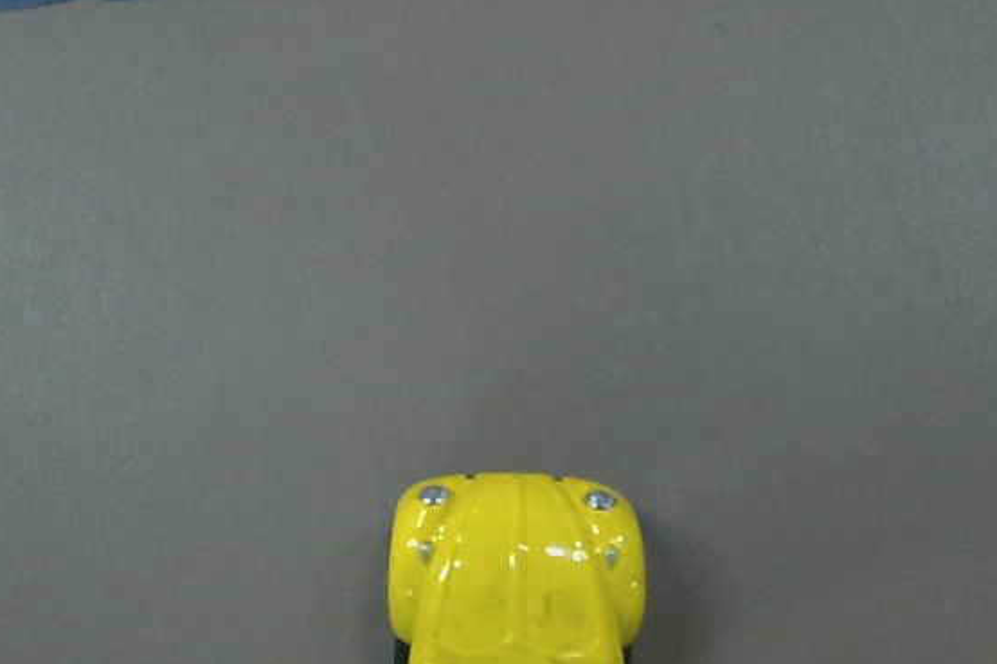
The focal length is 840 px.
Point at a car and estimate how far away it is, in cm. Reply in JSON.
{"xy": [517, 569], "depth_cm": 13.6}
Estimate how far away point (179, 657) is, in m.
0.18
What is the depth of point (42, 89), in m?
0.21
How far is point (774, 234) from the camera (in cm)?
19.5
